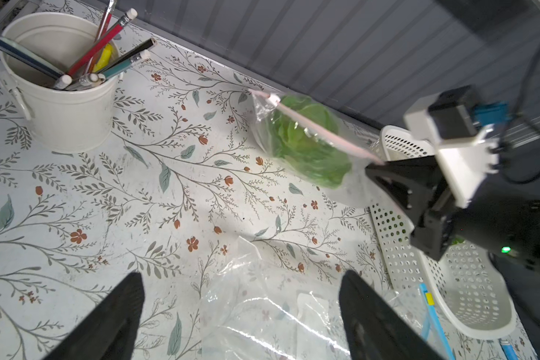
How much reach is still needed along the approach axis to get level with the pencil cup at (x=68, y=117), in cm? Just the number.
17
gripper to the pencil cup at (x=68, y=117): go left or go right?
left
